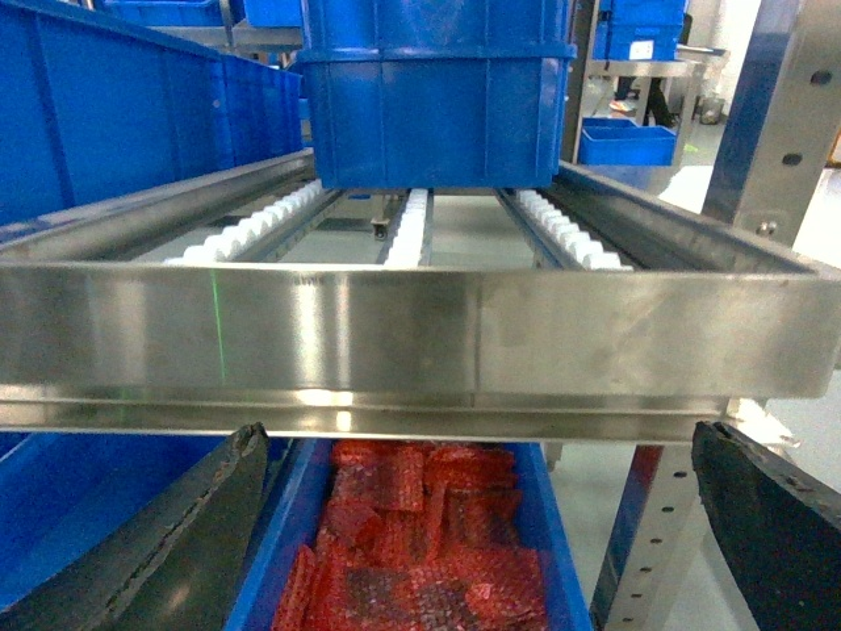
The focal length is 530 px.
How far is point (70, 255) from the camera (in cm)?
35.9
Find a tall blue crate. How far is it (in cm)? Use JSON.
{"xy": [434, 92], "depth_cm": 66.2}
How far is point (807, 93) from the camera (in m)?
0.320
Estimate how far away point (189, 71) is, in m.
0.646
